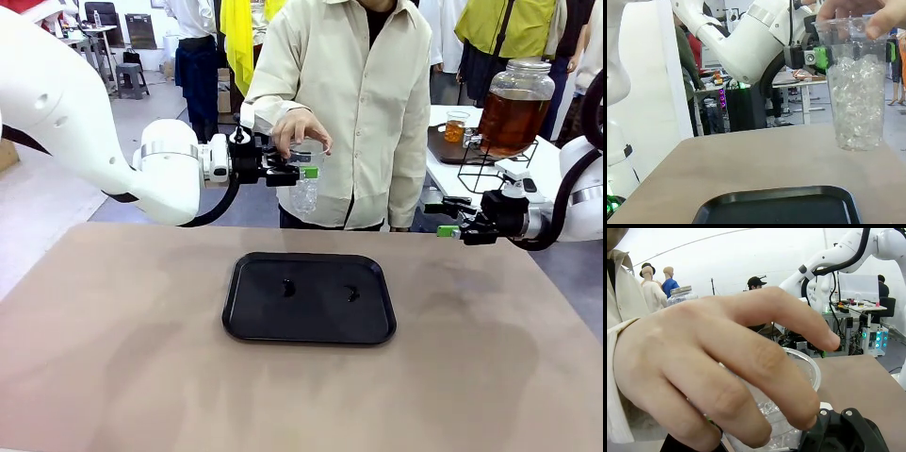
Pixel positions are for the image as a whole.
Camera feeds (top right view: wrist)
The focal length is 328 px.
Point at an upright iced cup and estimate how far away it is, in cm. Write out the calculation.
Position in the image: (856, 103)
Edges: (829, 88), (884, 79)
Size in pixels = √((884 - 829)² + (88 - 79)²) = 56 px
Physical size ≈ 6.4 cm
Depth = focal length · physical size / size in pixels = 328 · 6.4 / 56 = 37.5 cm
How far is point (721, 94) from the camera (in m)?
3.225
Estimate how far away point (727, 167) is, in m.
0.756
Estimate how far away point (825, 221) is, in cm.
50.2
